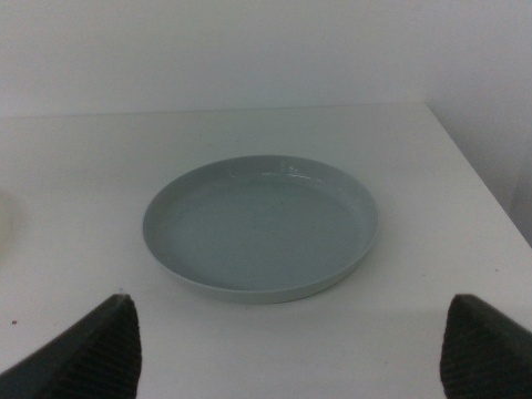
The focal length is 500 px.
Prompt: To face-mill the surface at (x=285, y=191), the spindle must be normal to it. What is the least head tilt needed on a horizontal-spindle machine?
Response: 88 deg

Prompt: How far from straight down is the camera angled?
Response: 57 deg

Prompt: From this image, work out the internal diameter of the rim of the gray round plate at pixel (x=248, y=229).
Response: 17 centimetres

